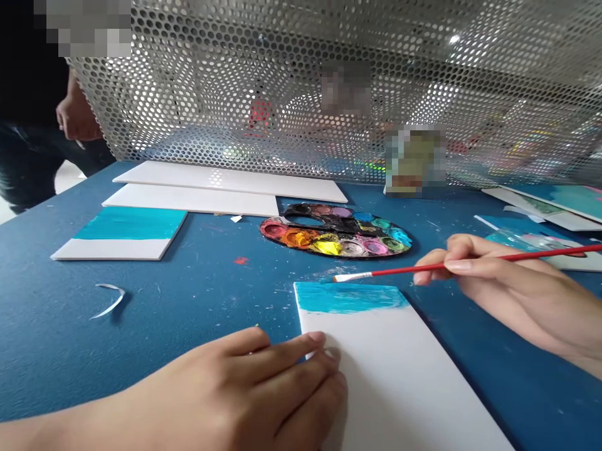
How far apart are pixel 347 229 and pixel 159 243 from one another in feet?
0.806

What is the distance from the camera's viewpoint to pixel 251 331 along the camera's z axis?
11.6 centimetres

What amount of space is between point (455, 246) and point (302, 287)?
0.449ft

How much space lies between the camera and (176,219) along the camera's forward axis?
0.811 feet

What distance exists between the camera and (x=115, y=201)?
251 millimetres

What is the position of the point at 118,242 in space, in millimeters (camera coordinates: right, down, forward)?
(-194, 23, 191)

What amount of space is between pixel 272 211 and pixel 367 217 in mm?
159

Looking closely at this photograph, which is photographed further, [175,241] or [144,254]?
[175,241]

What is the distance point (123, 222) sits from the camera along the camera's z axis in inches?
8.65

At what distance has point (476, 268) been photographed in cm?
15.8

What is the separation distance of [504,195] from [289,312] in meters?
0.676

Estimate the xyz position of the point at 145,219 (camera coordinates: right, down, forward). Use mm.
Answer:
(-197, -10, 233)

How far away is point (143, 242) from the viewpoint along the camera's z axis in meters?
0.199

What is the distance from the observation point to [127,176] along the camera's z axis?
30.9 centimetres

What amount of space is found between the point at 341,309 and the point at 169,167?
431 millimetres

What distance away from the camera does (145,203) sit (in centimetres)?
26.1

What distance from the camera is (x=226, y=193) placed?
1.107ft

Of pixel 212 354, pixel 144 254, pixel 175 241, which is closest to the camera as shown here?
pixel 212 354

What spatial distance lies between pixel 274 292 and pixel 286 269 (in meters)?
0.037

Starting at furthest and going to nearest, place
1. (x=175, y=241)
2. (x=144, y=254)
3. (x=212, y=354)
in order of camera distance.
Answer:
(x=175, y=241) > (x=144, y=254) > (x=212, y=354)

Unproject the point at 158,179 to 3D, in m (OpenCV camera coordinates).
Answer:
(-0.246, -0.105, 0.322)

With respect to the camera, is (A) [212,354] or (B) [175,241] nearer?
(A) [212,354]
